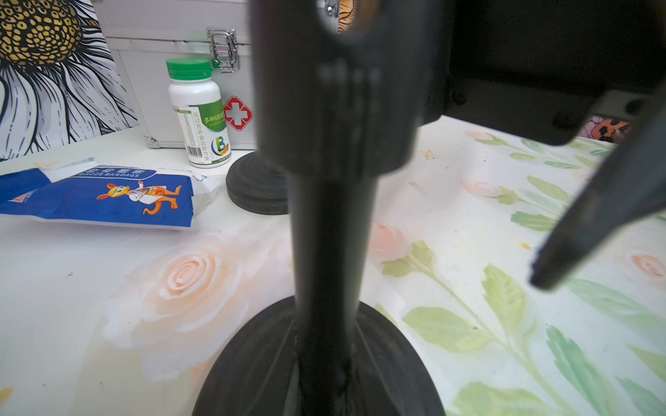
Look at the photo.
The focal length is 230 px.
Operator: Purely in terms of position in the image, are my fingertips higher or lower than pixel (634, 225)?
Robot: Lower
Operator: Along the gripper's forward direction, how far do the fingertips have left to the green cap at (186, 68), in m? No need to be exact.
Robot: About 0.21 m
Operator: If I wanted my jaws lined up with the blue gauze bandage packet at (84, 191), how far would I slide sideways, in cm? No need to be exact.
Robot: Left by 19 cm
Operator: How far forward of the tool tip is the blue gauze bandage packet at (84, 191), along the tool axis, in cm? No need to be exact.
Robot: About 11 cm
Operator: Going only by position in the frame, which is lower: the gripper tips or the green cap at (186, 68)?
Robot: The gripper tips
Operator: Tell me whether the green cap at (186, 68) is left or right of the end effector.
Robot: Left
